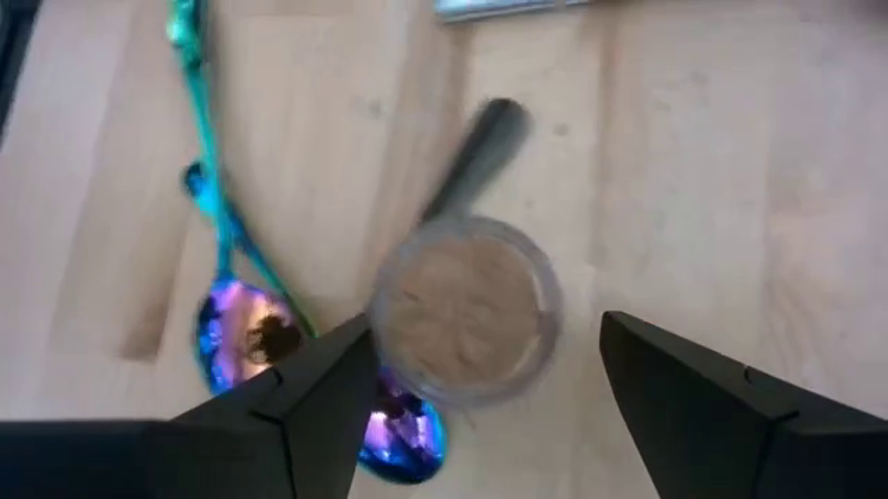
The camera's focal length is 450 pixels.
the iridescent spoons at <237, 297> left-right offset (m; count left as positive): +0.074
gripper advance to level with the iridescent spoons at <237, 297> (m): 0.027
